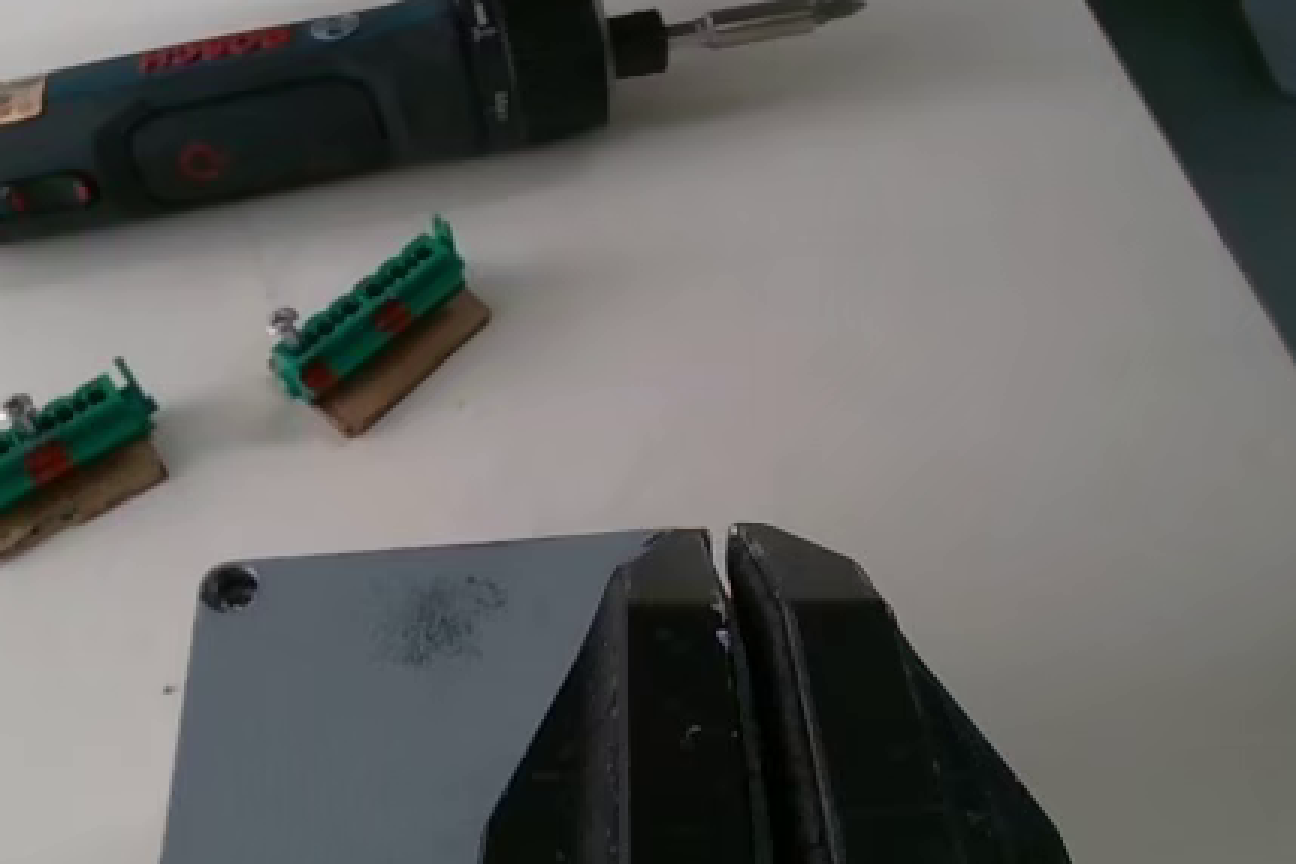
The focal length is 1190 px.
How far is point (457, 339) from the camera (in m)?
0.261
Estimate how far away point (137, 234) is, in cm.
28.9
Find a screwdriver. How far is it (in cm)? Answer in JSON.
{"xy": [478, 67], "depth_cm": 26.8}
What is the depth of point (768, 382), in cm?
25.2
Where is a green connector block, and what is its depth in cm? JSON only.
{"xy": [418, 279], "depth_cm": 25.3}
